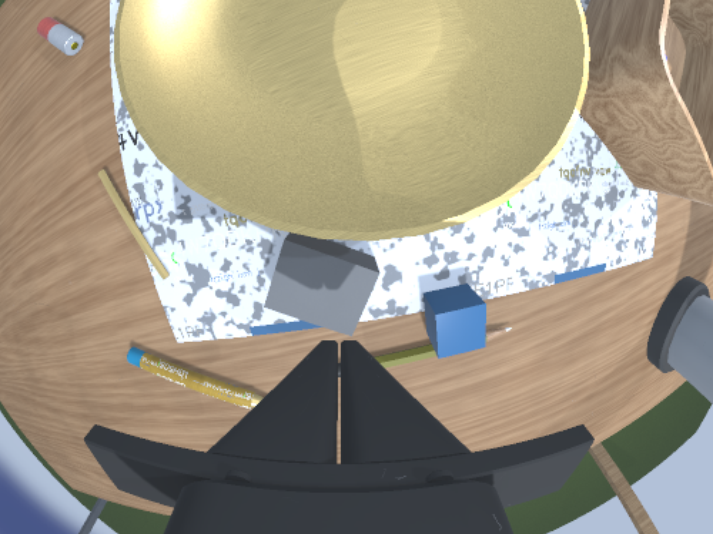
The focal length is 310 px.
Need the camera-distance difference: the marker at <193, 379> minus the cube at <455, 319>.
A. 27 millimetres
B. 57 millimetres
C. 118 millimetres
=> A. 27 millimetres
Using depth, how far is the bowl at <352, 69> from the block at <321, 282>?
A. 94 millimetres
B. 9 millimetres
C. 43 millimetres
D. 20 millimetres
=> A. 94 millimetres
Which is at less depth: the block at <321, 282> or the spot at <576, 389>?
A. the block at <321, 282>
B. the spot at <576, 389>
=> A. the block at <321, 282>
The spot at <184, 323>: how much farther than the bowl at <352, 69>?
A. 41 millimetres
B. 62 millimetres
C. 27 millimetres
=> A. 41 millimetres
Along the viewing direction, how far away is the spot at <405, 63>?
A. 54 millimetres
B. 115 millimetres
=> B. 115 millimetres
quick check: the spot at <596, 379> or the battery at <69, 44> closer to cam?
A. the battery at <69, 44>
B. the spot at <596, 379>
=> A. the battery at <69, 44>
